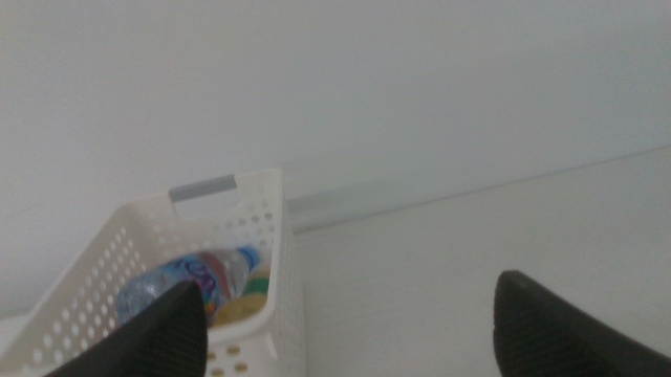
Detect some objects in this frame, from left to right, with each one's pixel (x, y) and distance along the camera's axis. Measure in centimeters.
white plastic basket: [78, 312]; 37.5 cm
clear plastic bottle: [221, 275]; 42.9 cm

